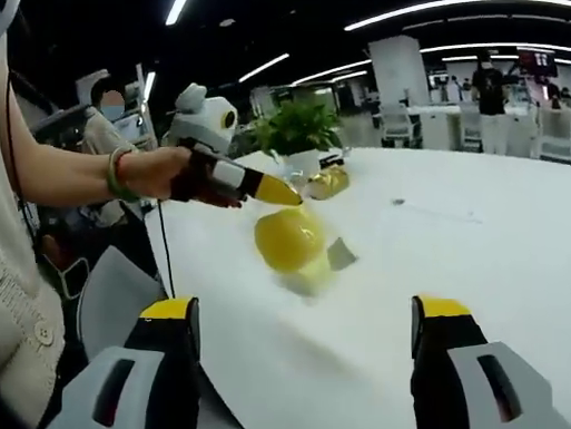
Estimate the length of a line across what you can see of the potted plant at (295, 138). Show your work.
Actual size ≈ 26.4 cm
Endpoints: (280, 155), (325, 107)
Size in the image = √((325 − 280)² + (155 − 107)²) = 66 px
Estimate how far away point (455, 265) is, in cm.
34.5
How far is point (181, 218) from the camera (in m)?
0.898
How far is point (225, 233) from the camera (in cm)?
68.3
